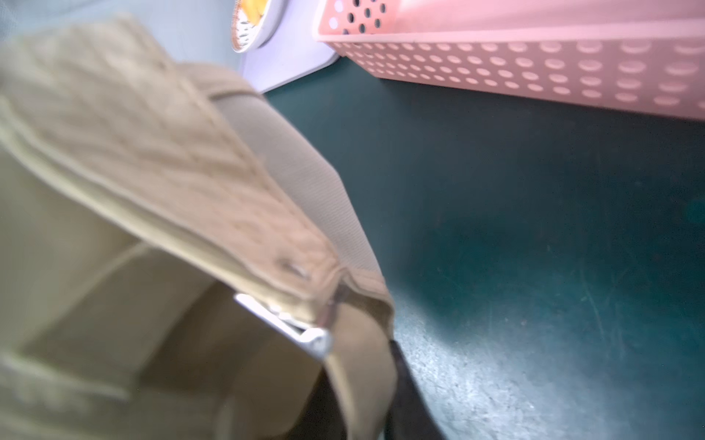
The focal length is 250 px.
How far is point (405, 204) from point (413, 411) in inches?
7.42

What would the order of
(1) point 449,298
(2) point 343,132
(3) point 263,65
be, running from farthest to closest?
(3) point 263,65
(2) point 343,132
(1) point 449,298

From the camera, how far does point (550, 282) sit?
161 millimetres

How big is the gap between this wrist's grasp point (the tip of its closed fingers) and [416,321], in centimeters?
13.7

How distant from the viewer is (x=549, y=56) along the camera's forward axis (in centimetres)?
12.4

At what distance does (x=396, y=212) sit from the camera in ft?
0.81

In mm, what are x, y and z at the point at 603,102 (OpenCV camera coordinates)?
(146, -63, 147)

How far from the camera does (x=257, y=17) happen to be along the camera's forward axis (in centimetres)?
49.9

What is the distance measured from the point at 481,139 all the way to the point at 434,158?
1.62 inches

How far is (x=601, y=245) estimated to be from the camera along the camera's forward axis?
148 mm

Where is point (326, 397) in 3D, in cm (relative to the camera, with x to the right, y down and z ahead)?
(-0.9, 4.6, 6.6)

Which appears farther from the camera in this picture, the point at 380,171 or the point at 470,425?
the point at 380,171

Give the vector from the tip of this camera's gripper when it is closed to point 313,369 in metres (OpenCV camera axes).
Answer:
(-0.015, -0.005, -0.018)

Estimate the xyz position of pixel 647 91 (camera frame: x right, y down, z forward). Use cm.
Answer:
(14.2, -5.7, 12.1)

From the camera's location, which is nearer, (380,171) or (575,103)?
(575,103)

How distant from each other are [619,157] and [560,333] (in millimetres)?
106

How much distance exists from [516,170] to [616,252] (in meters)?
0.07

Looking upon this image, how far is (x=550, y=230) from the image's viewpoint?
165 millimetres

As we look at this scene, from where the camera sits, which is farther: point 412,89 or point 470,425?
point 412,89

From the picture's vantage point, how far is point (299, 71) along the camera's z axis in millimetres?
411

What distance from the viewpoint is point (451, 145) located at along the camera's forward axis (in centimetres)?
22.0

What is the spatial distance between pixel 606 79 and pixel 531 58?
0.119ft

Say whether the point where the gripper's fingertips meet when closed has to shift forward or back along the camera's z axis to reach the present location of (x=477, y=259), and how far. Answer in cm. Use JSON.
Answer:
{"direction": "forward", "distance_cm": 9.7}

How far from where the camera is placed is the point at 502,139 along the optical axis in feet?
0.63

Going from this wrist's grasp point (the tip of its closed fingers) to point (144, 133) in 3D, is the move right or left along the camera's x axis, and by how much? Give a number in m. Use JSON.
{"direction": "left", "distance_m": 0.046}

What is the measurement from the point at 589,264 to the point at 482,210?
7.0 centimetres

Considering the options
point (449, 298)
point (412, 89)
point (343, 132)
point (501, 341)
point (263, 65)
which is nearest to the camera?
point (501, 341)
